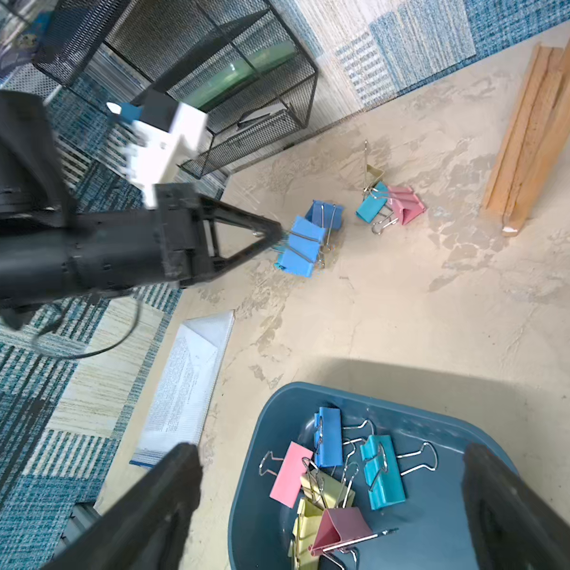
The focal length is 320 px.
1. If I wanted my jaws lined up with the wooden stand at column 526, row 139, how far would I slide sideways (cm)?
Right by 18.6 cm
2. Tell the distance of the fingers tips to the teal binder clip at column 384, row 476. Answer in cm.
22.3 cm
3. Up or down in the image to point at the wooden stand at column 526, row 139?
Up
4. what's the forward distance to the wooden stand at column 526, row 139 from the fingertips along the gripper's pointing direction
Answer in cm.
26.9 cm
